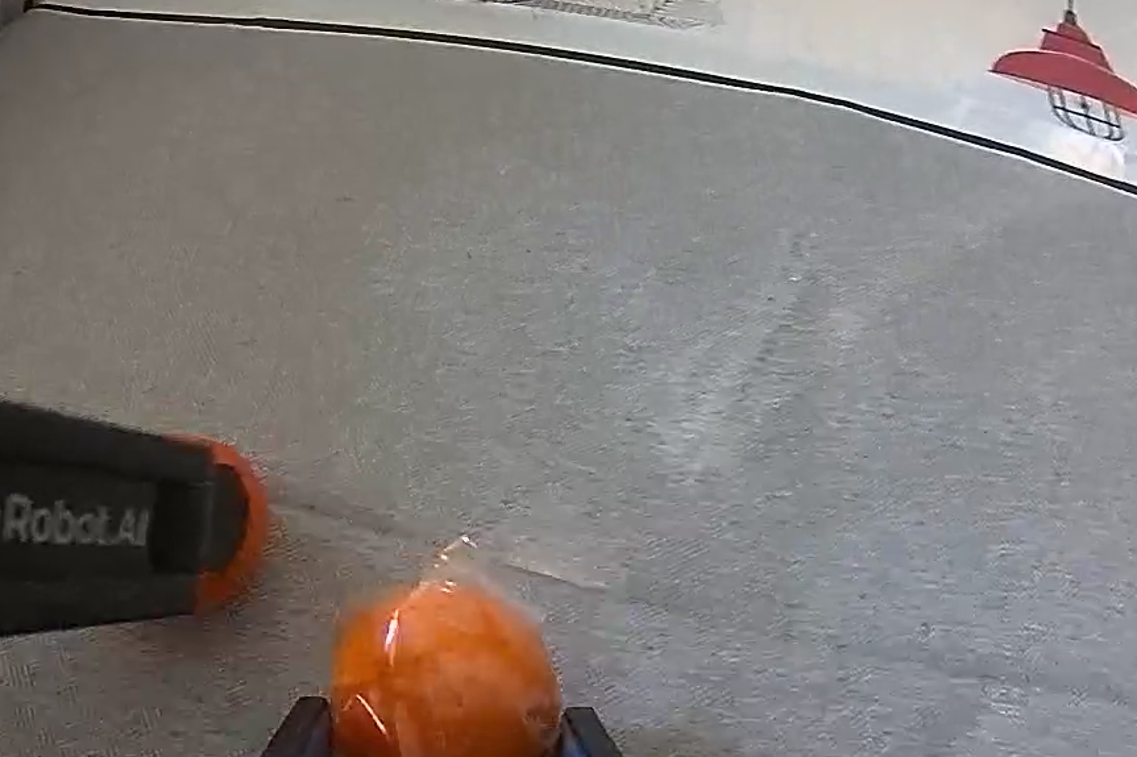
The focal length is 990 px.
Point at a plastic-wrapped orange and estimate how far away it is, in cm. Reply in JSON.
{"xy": [445, 690], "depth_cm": 13.3}
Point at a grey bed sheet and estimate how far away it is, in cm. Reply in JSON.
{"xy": [863, 446], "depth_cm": 21.9}
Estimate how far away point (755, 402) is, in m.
0.229
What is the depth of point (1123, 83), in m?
0.312
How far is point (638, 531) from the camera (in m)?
0.210
